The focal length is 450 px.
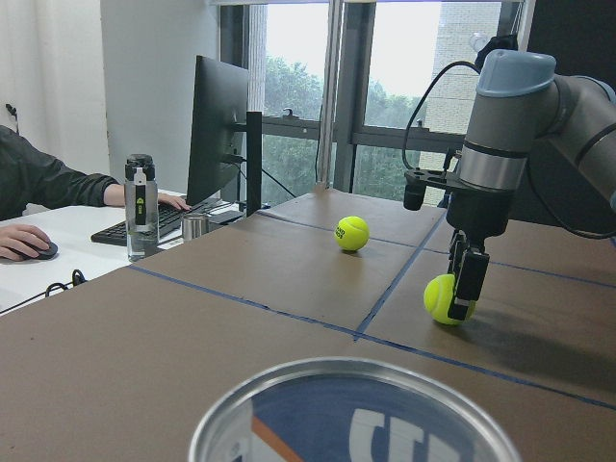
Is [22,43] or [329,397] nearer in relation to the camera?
[329,397]

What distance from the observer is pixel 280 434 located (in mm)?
396

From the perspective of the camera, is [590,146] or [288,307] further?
[288,307]

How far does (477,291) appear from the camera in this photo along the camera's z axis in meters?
0.546

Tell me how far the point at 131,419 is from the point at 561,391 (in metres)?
0.443

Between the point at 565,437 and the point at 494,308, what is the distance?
27.4cm

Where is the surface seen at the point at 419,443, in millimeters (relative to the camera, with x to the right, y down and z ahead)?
(98, 186, 397)

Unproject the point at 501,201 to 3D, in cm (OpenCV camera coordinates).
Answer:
(22.6, -3.7, 52.2)

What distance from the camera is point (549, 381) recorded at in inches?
19.76

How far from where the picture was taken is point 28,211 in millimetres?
1408

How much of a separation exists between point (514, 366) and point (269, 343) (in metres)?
0.292

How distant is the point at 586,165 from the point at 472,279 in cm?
19.5

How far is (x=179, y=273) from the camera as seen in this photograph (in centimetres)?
71.8

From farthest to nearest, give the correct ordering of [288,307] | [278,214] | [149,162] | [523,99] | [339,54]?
[339,54]
[278,214]
[149,162]
[288,307]
[523,99]

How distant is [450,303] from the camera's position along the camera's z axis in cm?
58.3

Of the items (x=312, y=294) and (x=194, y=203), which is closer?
(x=312, y=294)

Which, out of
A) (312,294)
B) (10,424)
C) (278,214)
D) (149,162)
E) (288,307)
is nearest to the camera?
(10,424)

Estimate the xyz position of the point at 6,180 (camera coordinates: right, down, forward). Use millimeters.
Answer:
(-857, -151, 1264)

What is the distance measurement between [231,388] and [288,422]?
7.4cm

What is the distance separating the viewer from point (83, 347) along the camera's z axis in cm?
50.4

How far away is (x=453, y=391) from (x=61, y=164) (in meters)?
1.383

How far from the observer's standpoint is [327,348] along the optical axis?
0.537m

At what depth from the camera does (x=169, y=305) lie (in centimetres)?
61.2
